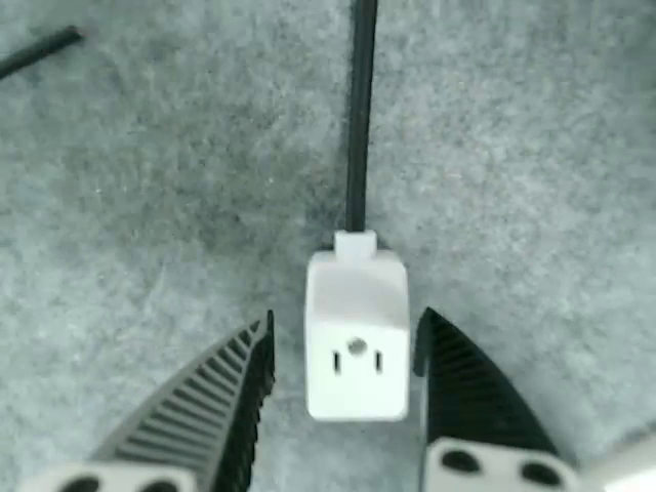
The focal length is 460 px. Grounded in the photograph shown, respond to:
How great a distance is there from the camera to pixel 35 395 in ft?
0.54

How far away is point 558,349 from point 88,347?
158mm

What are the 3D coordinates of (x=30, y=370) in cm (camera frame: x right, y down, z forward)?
(-10.3, 4.3, 16.2)

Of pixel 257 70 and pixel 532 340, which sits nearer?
pixel 257 70

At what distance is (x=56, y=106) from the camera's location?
0.431 feet

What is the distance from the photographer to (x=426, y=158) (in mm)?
133

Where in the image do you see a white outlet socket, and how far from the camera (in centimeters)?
(356, 333), 12.4 centimeters

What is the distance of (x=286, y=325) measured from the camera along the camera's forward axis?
6.03 inches

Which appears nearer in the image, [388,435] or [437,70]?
[437,70]

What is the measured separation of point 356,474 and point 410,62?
0.14 m

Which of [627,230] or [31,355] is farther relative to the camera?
[31,355]

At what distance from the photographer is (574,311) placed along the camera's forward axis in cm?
14.8

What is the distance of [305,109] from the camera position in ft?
0.42

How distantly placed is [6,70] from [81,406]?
0.11 m

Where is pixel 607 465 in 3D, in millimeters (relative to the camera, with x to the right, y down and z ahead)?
(101, 78, 166)

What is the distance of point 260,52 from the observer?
0.409 feet

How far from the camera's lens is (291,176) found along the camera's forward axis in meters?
0.14

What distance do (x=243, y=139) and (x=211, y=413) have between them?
0.252ft
